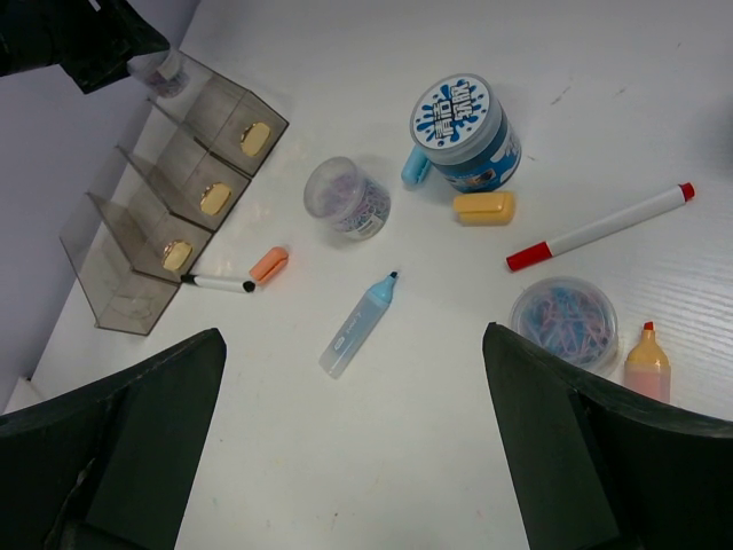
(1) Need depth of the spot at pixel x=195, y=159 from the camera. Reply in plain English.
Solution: Close to 610 mm.
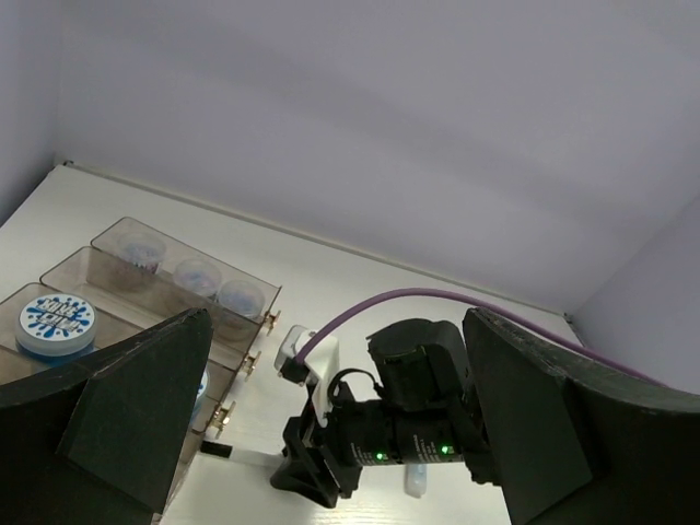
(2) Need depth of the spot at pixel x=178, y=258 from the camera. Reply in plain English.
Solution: Close to 556 mm.
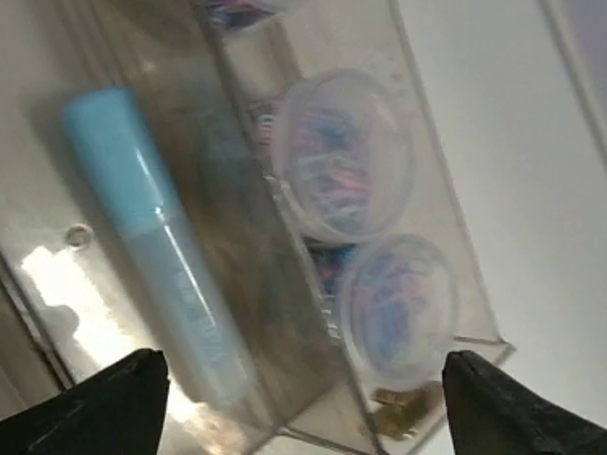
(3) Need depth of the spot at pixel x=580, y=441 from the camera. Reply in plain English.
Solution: Close to 84 mm.
